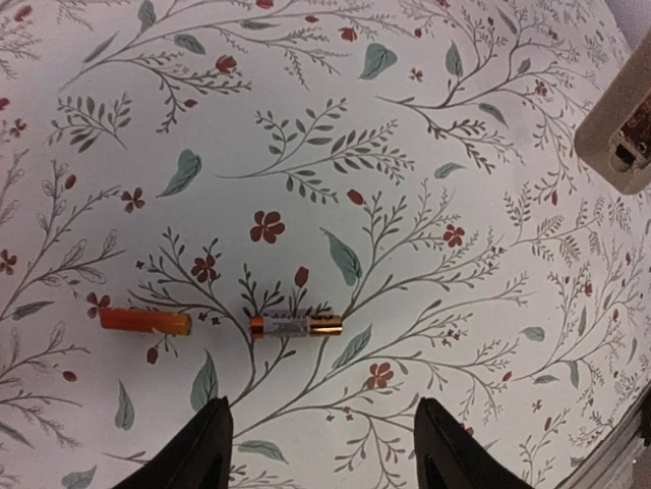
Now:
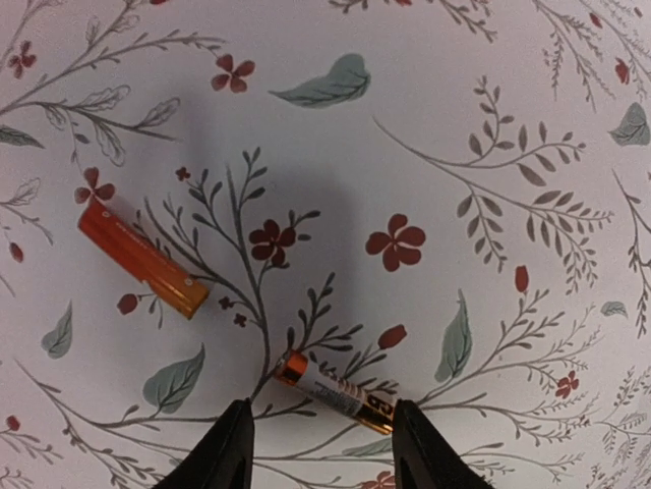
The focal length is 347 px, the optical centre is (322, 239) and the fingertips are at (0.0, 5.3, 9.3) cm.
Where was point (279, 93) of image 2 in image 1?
[161, 194]
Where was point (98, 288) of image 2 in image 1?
[131, 358]
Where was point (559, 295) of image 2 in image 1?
[392, 189]
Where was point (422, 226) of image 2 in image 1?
[273, 209]
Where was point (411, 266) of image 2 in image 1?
[282, 233]
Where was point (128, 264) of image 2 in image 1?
[140, 327]
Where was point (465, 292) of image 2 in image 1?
[324, 226]
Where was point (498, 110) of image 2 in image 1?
[276, 122]
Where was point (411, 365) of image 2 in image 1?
[326, 285]
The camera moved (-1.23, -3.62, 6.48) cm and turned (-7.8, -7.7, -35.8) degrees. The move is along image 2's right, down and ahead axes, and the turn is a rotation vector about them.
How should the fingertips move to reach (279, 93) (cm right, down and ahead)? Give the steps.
Match in image 1: (161, 194)
Lens distortion: too large to triangulate
Estimated depth ≈ 9.1 cm
Right of the camera ≈ -1.2 cm
Down from the camera ≈ -4.1 cm
Offset = (right, down, depth) - fingertips = (-1.2, -4.1, 9.1) - (0.0, 5.3, 9.3) = (-1.2, -9.4, -0.2) cm
Between the fingers? no
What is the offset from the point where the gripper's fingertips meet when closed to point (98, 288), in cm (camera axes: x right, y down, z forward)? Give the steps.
Match in image 1: (131, 358)
Lens distortion: too large to triangulate
Estimated depth ≈ 9.4 cm
Right of the camera ≈ -7.1 cm
Down from the camera ≈ 1.6 cm
Offset = (right, down, depth) - fingertips = (-7.1, 1.6, 9.4) - (0.0, 5.3, 9.3) = (-7.1, -3.7, 0.1) cm
Between the fingers? no
